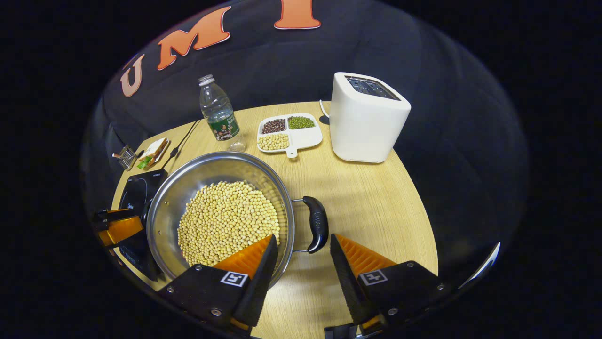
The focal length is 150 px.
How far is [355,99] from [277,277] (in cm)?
25.3

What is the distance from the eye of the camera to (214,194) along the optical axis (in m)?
0.24

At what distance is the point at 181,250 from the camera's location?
18.2 cm

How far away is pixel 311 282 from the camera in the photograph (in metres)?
0.16

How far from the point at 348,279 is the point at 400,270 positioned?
0.03 meters

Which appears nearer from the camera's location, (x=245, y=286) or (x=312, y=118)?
(x=245, y=286)

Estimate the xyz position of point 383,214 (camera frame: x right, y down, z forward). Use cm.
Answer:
(13.3, 5.4, 21.0)

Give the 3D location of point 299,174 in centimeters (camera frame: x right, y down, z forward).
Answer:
(0.4, -1.9, 26.5)

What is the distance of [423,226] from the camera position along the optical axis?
187 millimetres

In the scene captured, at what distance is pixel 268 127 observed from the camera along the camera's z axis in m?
0.34

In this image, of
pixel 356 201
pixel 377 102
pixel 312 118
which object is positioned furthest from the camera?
pixel 312 118

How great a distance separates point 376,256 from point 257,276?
8.4 centimetres

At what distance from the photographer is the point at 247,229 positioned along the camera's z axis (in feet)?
0.69

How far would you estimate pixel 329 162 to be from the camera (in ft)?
0.91

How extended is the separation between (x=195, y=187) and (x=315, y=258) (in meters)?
0.24

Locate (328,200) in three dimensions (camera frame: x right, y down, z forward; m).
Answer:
(0.048, 0.028, 0.232)

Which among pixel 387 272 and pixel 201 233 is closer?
pixel 387 272

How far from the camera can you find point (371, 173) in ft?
0.85

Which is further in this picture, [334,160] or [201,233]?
[334,160]

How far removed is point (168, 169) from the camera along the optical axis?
1.002 feet

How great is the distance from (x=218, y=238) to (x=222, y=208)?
5.6 centimetres

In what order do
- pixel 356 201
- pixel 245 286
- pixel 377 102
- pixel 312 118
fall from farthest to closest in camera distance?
pixel 312 118 > pixel 356 201 > pixel 377 102 > pixel 245 286

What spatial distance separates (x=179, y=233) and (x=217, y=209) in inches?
3.85
